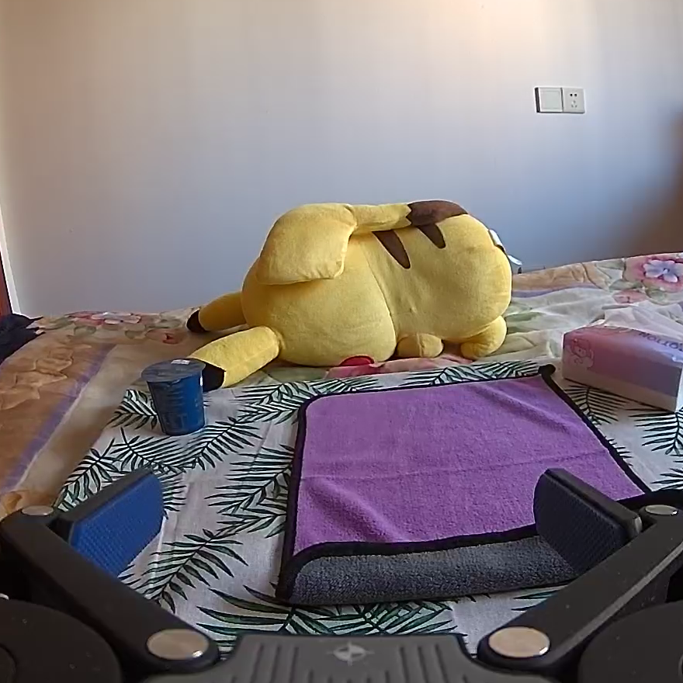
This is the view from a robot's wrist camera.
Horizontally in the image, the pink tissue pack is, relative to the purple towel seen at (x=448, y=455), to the right.
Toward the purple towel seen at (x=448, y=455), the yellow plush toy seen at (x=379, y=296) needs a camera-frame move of 48 mm to the right, 159 mm down and 279 mm back.
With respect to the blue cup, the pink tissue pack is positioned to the right in the frame.
